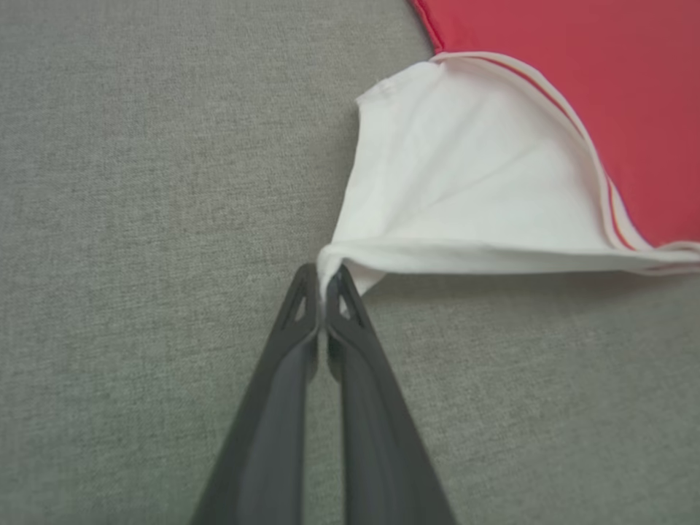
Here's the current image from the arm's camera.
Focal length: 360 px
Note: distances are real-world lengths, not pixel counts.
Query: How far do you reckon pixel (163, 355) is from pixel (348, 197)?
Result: 8.6 centimetres
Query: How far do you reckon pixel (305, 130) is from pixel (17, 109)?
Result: 13.2 centimetres
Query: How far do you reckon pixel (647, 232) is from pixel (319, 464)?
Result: 17.8 centimetres
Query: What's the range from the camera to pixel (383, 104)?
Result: 16.5 centimetres
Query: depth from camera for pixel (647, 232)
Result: 17.6 centimetres
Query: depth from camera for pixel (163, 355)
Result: 11.2 centimetres
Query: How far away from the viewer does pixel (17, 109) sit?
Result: 13.8 centimetres
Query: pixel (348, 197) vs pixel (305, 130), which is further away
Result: pixel (305, 130)
